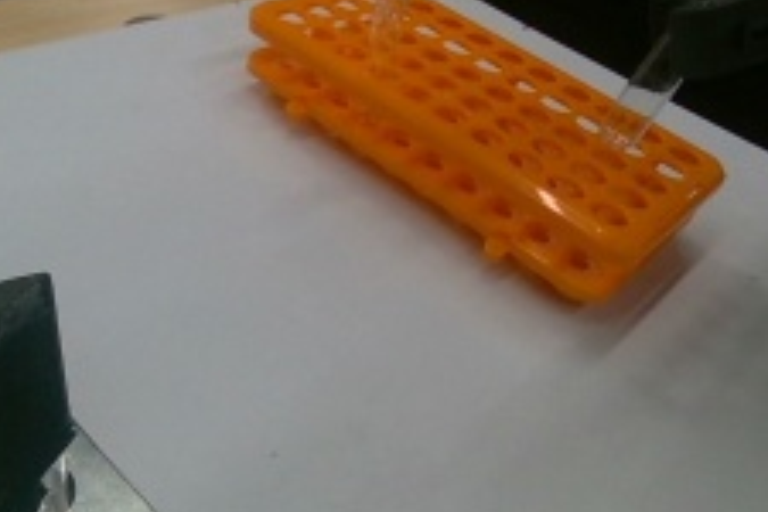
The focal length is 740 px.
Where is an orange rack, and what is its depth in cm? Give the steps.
Location: (479, 97)
Edges: (255, 10), (664, 244)
Span in the image = sqrt((664 - 255)^2 + (244 - 10)^2) = 471 px
Physical span: about 24.5 cm
Depth = focal length * physical span / span in the image = 740 * 24.5 / 471 = 38.5 cm
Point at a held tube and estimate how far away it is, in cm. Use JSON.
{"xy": [646, 90], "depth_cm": 25.8}
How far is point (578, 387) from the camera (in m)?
0.312
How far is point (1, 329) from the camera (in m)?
0.076
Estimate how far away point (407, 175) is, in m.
0.374
